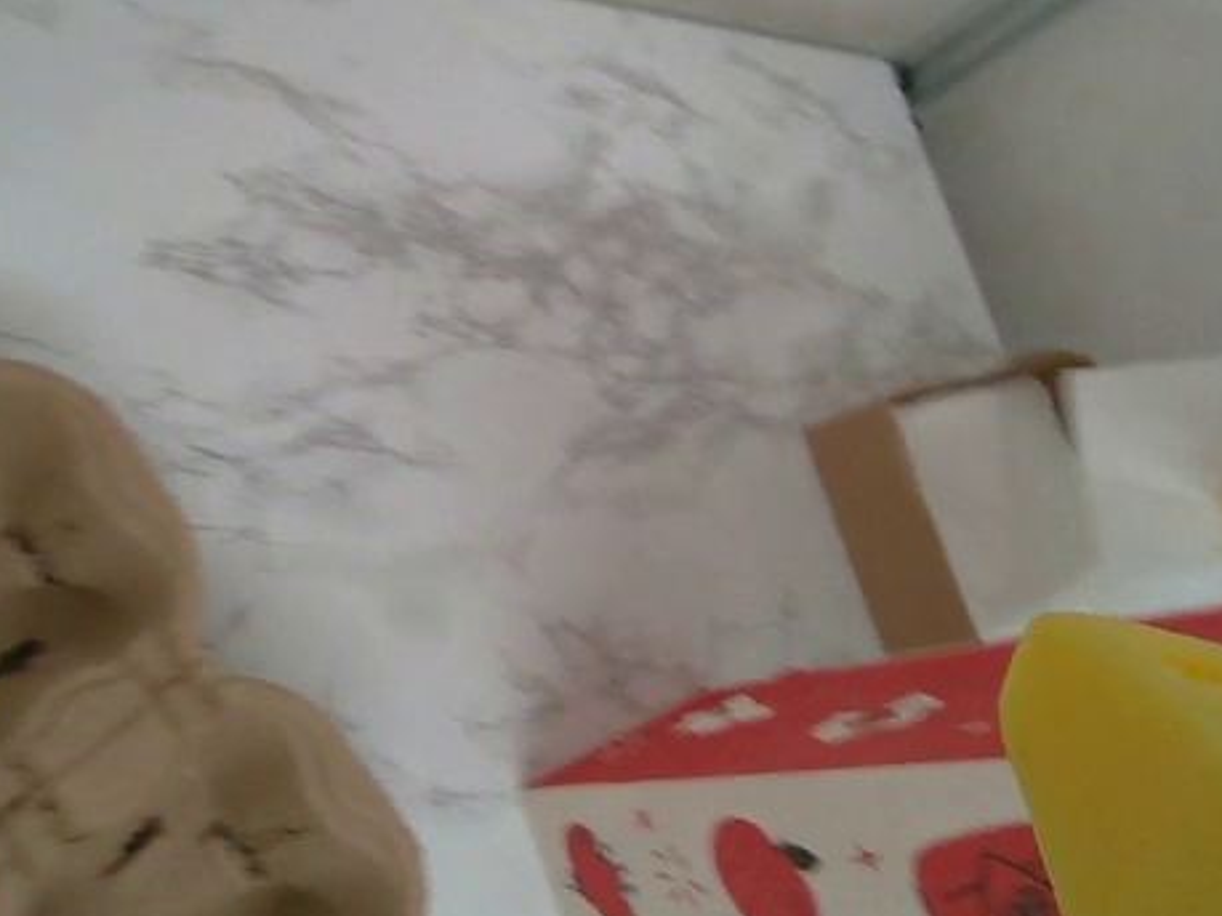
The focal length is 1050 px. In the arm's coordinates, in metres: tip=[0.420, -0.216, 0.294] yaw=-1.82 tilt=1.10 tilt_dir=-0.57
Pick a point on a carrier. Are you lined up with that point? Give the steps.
Carrier: at (30, 688)
Where the gripper would land, going straight down: (47, 793)
Error right in the picture: about -0.007 m
Error up in the picture: about 0.026 m
Picture right, in the arm's axes = (cos(yaw), sin(yaw)) = (cos(-1.82), sin(-1.82)) = (-0.247, -0.969)
Picture up, in the arm's axes = (-sin(yaw), cos(yaw)) = (0.969, -0.247)
Move = error right * picture right + error up * picture up = -0.007 * (-0.247, -0.969) + 0.026 * (0.969, -0.247) = (0.027, 0.000) m
Target = tip + move = (0.420, -0.216) + (0.027, 0.000) = (0.447, -0.216) m
Length of the move = sqrt(0.027^2 + 0.000^2) = 0.027 m
Lined up (within 0.02 m)? 0.027 >= 0.02, so no
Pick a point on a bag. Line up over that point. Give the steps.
Bag: at (906, 832)
Where the gripper would land, going straight down: (47, 793)
Error right in the picture: about 0.191 m
Error up in the picture: about -0.006 m
Picture right, in the arm's axes = (cos(yaw), sin(yaw)) = (cos(-1.82), sin(-1.82)) = (-0.247, -0.969)
Picture up, in the arm's axes = (-sin(yaw), cos(yaw)) = (0.969, -0.247)
Move = error right * picture right + error up * picture up = 0.191 * (-0.247, -0.969) + (-0.006) * (0.969, -0.247) = (-0.053, -0.184) m
Target = tip + move = (0.420, -0.216) + (-0.053, -0.184) = (0.367, -0.400) m
Length of the move = sqrt((-0.053)^2 + (-0.184)^2) = 0.191 m
Lined up before the move (within 0.02 m)? 0.191 >= 0.02, so no
